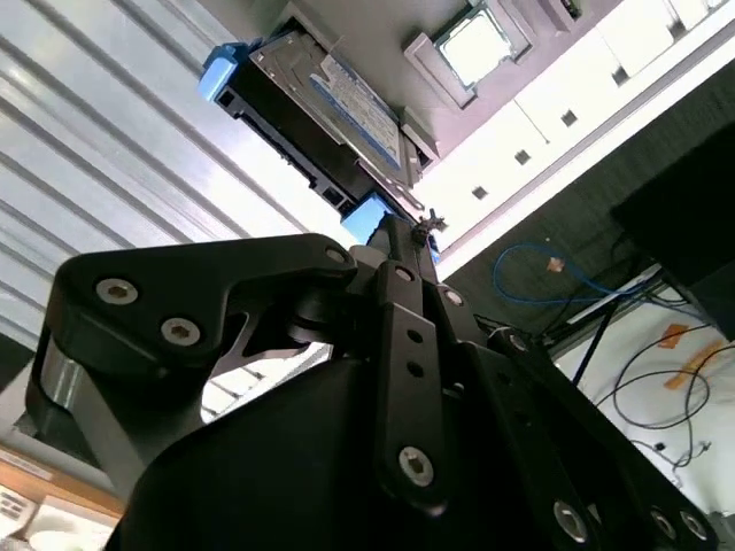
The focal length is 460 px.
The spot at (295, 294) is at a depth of 11 centimetres.
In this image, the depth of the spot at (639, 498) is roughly 8 centimetres.
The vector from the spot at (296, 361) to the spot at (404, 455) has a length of 40 centimetres.
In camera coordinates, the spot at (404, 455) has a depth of 7 centimetres.
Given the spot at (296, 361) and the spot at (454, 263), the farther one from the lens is the spot at (296, 361).
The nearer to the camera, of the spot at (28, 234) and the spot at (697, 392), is the spot at (28, 234).
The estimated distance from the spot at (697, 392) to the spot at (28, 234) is 175 centimetres.
